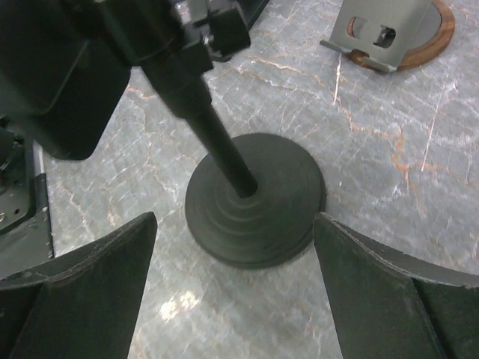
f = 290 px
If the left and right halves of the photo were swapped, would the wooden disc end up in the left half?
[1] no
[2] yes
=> [2]
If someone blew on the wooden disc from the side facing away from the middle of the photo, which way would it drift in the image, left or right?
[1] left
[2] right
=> [1]
